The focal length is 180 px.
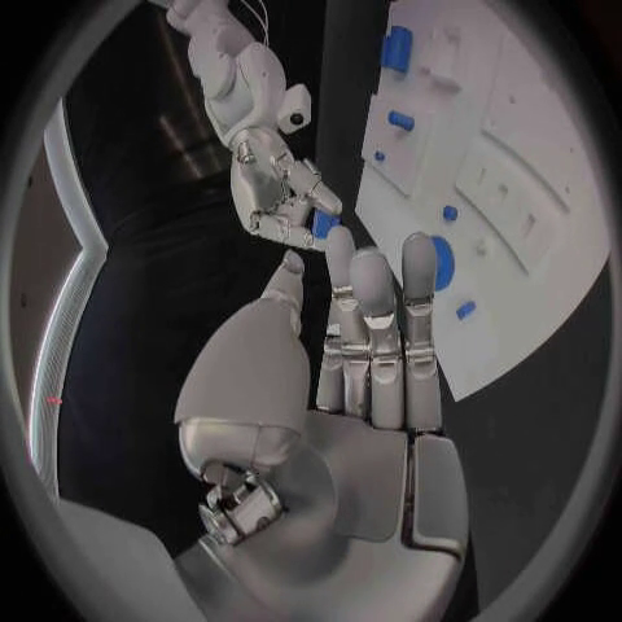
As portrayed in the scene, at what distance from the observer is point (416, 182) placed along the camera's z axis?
202mm

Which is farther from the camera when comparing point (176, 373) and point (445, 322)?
point (176, 373)

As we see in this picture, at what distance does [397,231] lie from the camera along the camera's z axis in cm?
27.3

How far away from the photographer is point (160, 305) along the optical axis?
705 mm

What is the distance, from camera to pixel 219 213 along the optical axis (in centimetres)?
119.7

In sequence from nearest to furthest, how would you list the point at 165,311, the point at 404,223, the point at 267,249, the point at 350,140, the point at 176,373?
the point at 404,223 < the point at 350,140 < the point at 176,373 < the point at 165,311 < the point at 267,249

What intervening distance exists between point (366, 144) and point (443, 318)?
281 mm

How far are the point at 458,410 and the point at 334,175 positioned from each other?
1.783ft

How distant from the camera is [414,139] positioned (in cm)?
17.1

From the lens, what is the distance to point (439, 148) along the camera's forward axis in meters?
0.148

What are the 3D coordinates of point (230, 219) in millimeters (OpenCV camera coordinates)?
(-617, -535, 1134)

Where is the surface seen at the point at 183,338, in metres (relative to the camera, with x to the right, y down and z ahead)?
(-0.557, 0.095, 0.620)

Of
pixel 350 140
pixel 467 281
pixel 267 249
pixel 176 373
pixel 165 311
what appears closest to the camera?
pixel 467 281

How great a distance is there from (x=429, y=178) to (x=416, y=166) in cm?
2.3

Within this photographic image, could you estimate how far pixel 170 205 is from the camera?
112.7cm

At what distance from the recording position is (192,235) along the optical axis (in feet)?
3.404

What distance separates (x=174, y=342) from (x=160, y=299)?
0.989ft

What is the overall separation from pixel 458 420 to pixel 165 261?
1.442 meters

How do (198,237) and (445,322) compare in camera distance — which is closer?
(445,322)

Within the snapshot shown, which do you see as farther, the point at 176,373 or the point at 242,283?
the point at 242,283

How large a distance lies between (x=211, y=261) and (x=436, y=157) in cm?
104.5

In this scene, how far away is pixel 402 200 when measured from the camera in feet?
0.790

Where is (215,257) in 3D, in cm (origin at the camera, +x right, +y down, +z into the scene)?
(-57.2, -25.0, 90.8)
